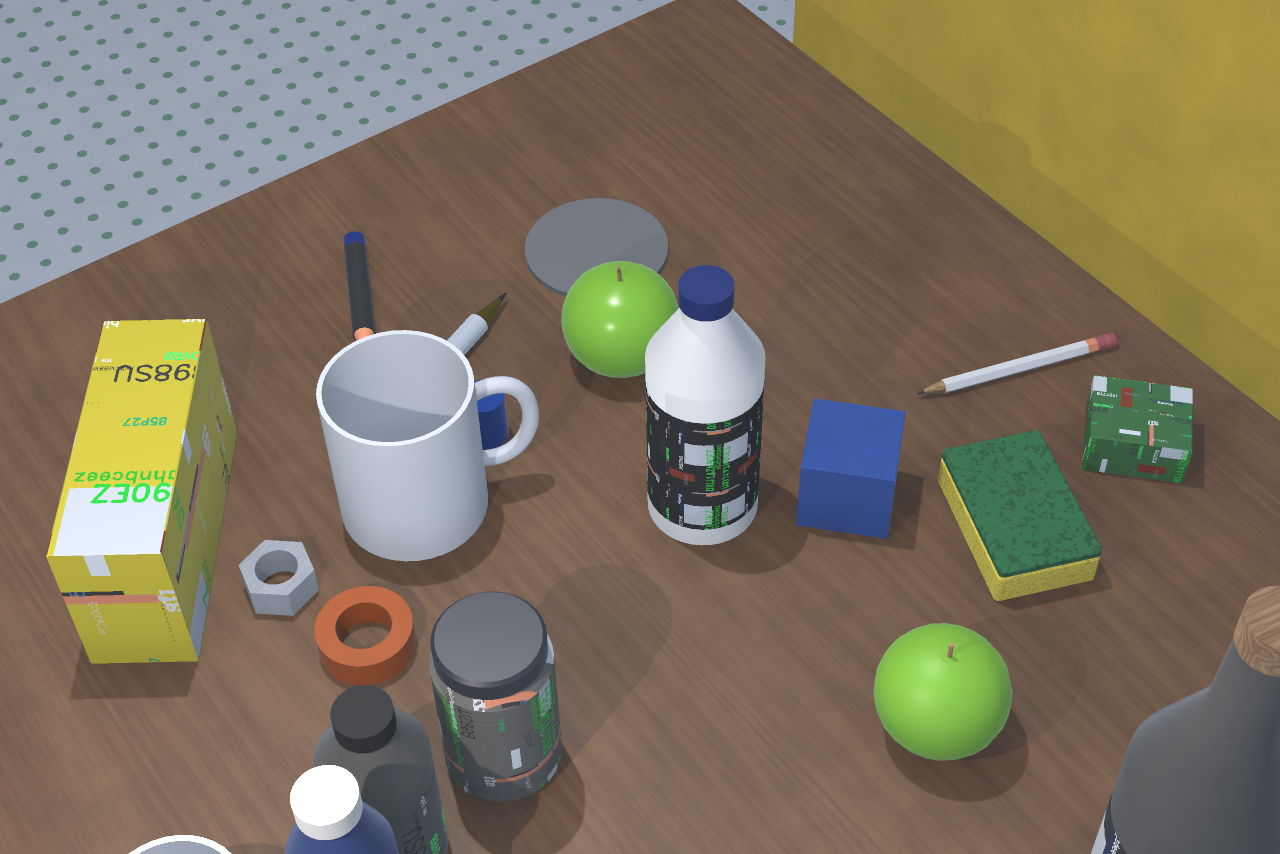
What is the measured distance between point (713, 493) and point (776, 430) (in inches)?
4.36

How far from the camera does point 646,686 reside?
103.5 cm

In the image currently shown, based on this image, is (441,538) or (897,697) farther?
(441,538)

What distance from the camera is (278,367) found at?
120.1cm

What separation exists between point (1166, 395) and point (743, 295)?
0.284m

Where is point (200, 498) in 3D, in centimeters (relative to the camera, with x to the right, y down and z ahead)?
(-25.3, 4.1, 106.3)

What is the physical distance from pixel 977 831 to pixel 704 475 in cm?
24.6

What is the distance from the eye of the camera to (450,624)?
926 millimetres

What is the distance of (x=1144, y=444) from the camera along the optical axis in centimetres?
110.6

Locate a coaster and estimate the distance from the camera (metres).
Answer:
[592, 240], 1.271 metres

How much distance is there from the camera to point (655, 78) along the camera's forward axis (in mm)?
1394

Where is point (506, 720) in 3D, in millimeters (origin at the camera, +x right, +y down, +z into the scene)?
(-67, 147, 923)

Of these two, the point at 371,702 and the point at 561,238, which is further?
the point at 561,238

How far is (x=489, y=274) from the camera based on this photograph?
1256 millimetres

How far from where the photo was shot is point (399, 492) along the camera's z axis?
1.047m

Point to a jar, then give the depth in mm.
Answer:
(496, 696), 910 mm

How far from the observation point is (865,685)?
1033 millimetres

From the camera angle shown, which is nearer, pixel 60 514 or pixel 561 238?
pixel 60 514

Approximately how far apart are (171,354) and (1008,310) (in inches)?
21.28
